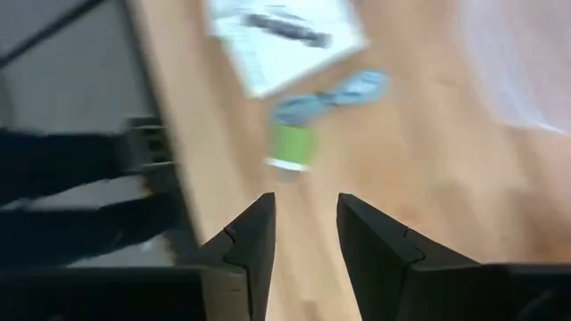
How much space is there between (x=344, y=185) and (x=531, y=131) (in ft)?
0.512

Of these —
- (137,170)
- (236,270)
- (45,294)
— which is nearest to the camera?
(45,294)

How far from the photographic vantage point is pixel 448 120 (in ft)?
0.818

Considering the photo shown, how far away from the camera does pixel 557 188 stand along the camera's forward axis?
0.227 metres

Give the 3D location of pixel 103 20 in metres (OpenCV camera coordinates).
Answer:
(-0.232, -0.181, 0.369)

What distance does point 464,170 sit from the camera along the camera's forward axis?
0.247 m

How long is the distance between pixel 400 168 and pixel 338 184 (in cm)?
5.8

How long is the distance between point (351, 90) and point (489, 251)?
0.180 m

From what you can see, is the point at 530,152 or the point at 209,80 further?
the point at 209,80

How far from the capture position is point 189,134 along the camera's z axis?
12.99 inches

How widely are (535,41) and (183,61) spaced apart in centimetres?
33.1

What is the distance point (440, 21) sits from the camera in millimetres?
249

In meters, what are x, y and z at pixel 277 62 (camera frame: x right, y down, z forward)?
(-0.006, -0.092, 0.273)

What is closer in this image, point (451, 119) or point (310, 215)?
point (451, 119)

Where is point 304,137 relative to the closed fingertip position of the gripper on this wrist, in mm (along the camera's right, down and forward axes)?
(8, -40, 156)

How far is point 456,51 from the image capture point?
9.68 inches

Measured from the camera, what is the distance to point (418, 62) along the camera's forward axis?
255mm

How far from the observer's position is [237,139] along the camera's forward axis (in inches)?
12.27

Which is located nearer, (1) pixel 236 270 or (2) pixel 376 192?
(1) pixel 236 270

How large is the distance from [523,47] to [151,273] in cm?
30.5

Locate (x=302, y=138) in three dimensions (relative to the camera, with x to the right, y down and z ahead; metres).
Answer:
(0.017, -0.020, 0.264)

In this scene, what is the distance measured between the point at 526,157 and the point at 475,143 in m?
0.038

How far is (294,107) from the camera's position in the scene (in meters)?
0.280

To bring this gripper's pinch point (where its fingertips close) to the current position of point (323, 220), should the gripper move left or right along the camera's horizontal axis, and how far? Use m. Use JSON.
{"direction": "right", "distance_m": 0.028}

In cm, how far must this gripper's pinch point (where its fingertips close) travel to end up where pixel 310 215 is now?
18.5

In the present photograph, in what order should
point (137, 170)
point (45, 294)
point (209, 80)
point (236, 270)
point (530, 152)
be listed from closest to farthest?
point (45, 294)
point (236, 270)
point (530, 152)
point (137, 170)
point (209, 80)

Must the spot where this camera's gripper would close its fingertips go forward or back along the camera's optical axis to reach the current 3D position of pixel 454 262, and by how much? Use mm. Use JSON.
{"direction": "back", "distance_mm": 49}
